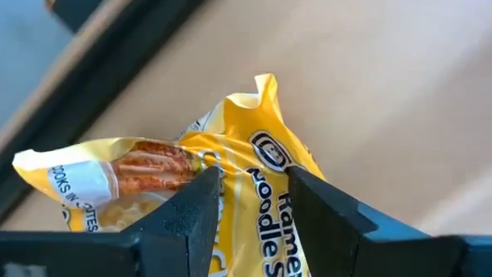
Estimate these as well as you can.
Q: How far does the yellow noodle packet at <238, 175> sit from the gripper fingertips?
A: 0.5 in
